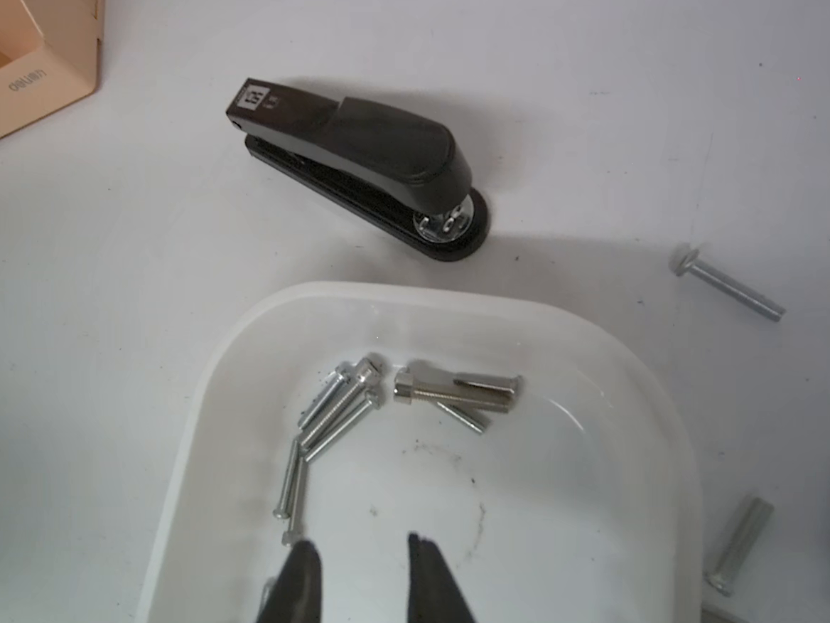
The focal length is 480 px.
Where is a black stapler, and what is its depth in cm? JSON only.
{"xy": [380, 158], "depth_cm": 19.0}
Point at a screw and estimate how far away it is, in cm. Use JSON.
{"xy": [688, 256], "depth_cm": 19.5}
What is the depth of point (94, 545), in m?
0.25
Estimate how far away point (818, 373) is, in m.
0.17
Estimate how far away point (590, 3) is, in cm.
24.2
